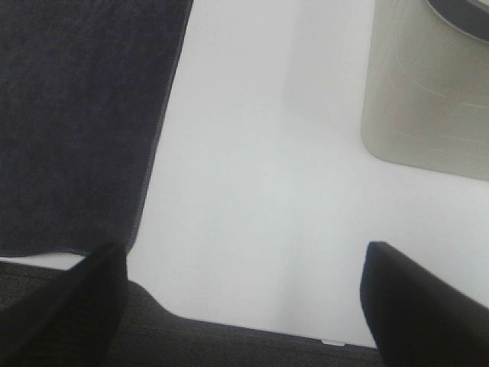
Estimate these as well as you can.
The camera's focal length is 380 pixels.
In the photo, the towel at pixel 76,131 is found to the left of the gripper.
The forward distance from the fingertips along the approach axis to the towel at pixel 76,131 is 292mm.
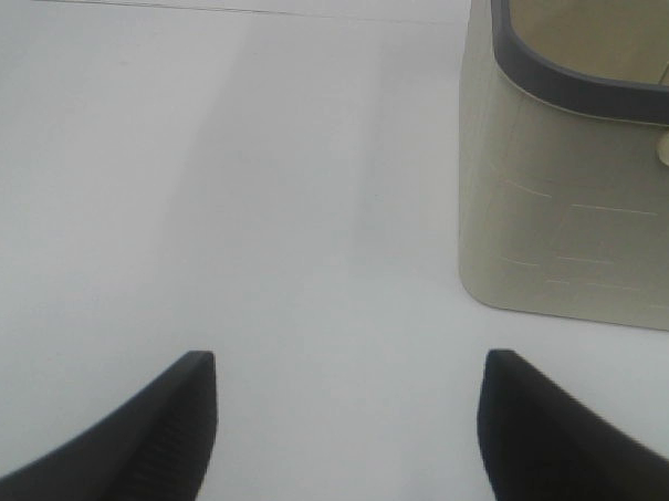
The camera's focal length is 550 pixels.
In the photo, the beige bin at pixel 581,211 is found to the right of the gripper.
The forward distance from the fingertips along the approach axis to the beige bin at pixel 581,211 is 212mm.
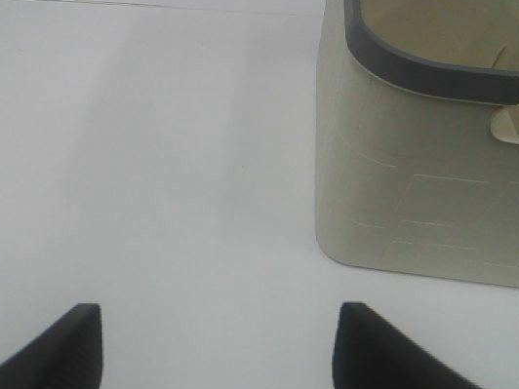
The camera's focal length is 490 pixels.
In the photo, the beige bin at pixel 415,189 is found to the right of the gripper.
The forward distance from the fingertips along the approach axis to the beige bin at pixel 415,189 is 218mm.
